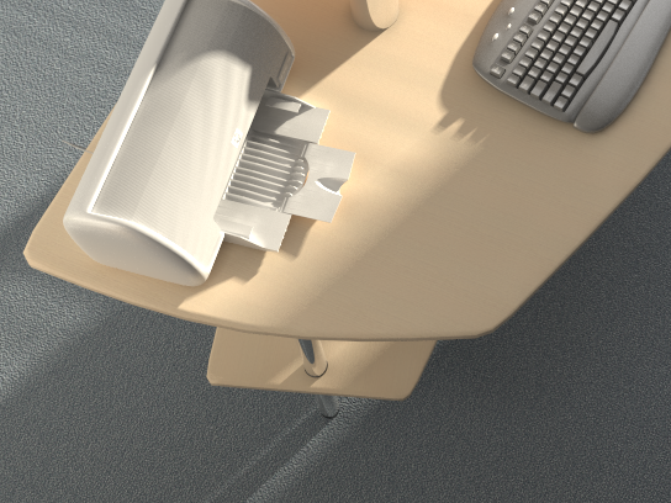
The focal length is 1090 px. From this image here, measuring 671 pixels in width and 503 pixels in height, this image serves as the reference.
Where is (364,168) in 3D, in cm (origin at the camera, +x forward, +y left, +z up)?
(172, -5, 13)

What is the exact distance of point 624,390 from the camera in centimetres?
228

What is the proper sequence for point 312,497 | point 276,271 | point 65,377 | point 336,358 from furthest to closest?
point 65,377 → point 312,497 → point 336,358 → point 276,271

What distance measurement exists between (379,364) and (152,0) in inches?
49.7

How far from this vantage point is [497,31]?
178 centimetres

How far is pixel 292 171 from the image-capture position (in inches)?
67.8

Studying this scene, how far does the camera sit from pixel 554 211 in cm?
166

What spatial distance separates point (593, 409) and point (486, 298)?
78 centimetres

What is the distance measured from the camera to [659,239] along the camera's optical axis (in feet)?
7.92

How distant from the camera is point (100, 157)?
1.60 meters

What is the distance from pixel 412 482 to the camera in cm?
224

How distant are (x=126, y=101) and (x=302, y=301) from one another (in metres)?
0.39

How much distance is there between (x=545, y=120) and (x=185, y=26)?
0.58 m

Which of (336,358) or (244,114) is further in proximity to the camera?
(336,358)

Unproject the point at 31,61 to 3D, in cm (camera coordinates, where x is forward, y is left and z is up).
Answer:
(277, 75, 47)

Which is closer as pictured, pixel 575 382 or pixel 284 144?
pixel 284 144

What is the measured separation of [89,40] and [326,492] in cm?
129

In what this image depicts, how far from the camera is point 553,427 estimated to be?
2258 mm

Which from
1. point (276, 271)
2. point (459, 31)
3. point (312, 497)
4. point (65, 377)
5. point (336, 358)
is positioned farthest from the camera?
point (65, 377)

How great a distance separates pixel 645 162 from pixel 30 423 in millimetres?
1412

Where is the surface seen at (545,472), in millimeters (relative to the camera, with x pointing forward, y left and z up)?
(2220, -432, -455)

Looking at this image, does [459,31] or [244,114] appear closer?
[244,114]

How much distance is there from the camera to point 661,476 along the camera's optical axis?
2.19 m
